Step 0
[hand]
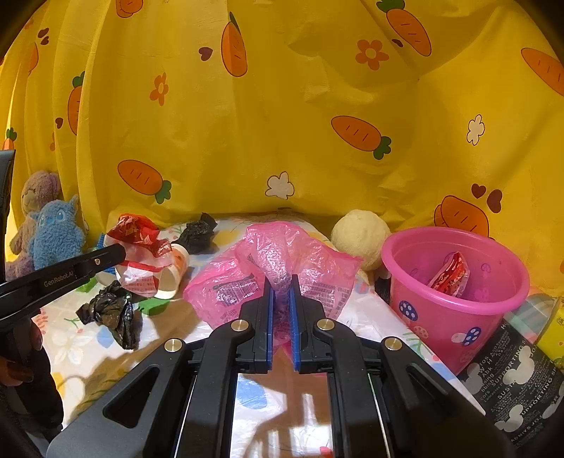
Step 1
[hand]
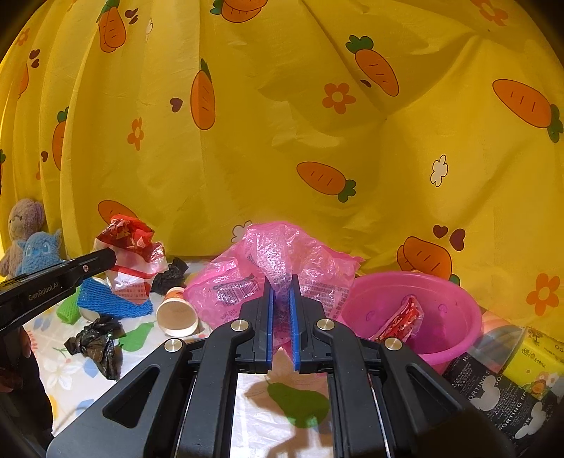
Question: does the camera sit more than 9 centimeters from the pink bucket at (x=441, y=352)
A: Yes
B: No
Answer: A

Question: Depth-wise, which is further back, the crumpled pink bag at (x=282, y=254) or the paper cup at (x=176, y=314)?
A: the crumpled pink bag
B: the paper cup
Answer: B

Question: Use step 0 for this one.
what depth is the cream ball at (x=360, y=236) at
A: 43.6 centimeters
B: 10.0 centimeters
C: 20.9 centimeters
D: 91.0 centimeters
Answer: A

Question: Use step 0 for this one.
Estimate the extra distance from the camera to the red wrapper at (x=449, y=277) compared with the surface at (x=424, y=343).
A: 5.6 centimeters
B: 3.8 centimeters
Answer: A

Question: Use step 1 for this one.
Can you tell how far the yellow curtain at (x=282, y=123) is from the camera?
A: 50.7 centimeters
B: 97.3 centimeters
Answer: A

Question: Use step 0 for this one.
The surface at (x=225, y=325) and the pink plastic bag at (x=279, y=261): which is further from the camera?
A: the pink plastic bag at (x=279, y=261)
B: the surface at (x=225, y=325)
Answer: A

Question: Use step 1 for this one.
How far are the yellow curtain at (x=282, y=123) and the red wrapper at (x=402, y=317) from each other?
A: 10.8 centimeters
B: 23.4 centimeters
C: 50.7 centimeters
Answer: C

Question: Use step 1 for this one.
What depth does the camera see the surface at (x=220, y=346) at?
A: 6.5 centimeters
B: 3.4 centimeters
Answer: A

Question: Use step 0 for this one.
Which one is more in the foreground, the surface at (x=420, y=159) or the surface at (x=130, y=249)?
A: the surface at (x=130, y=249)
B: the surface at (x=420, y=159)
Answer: A

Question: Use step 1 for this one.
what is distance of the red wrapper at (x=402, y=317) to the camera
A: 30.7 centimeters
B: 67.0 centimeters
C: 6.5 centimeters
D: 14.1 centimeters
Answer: A

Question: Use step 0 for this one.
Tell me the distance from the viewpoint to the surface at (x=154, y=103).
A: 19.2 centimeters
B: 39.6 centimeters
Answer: B

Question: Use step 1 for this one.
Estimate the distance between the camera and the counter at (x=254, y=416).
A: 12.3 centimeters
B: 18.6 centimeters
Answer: B

